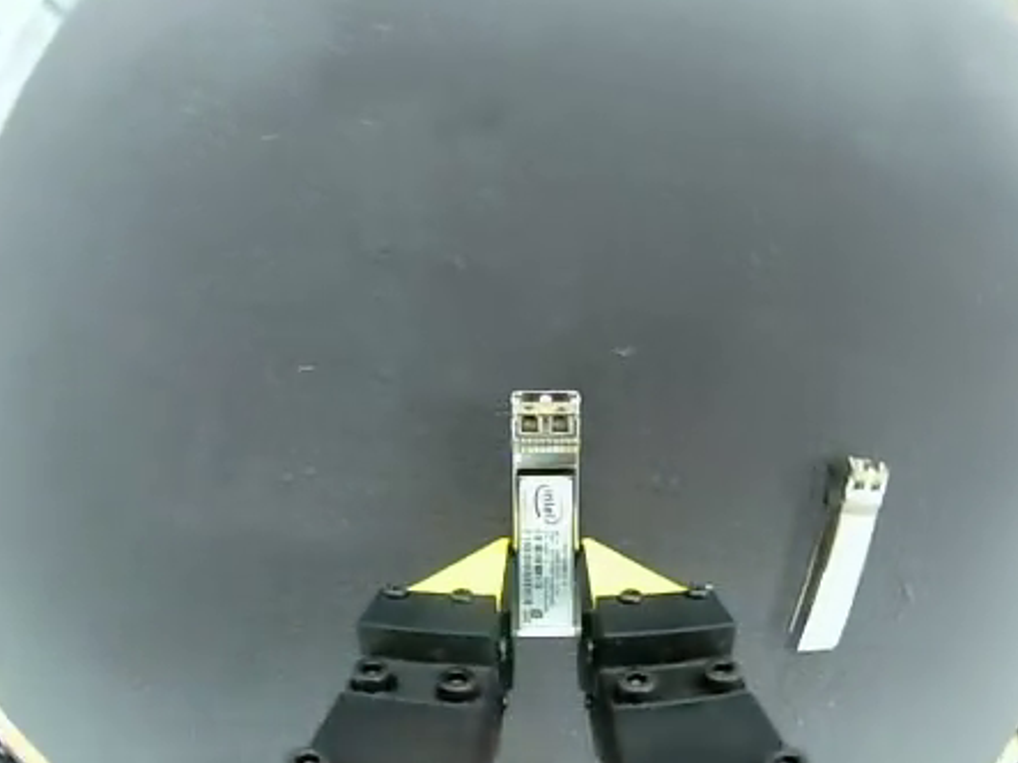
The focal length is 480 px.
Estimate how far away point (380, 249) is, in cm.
12.0
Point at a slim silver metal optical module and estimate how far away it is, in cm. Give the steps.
Position in the image: (545, 414)
Endpoints: (513, 513), (577, 513)
Apparent size = 577 − 513 = 64 px
Actual size ≈ 1.4 cm
Depth = focal length × actual size ÷ apparent size = 480 × 1.4 ÷ 64 = 10.5 cm
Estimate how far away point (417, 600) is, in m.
0.078
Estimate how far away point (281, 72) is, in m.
0.125
